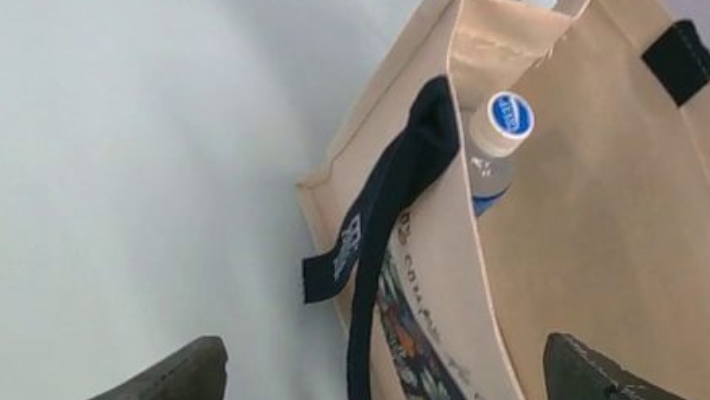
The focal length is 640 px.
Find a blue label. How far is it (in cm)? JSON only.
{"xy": [509, 109], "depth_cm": 35.6}
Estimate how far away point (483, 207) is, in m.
0.404
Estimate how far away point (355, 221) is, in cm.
40.6
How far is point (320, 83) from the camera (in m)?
0.563
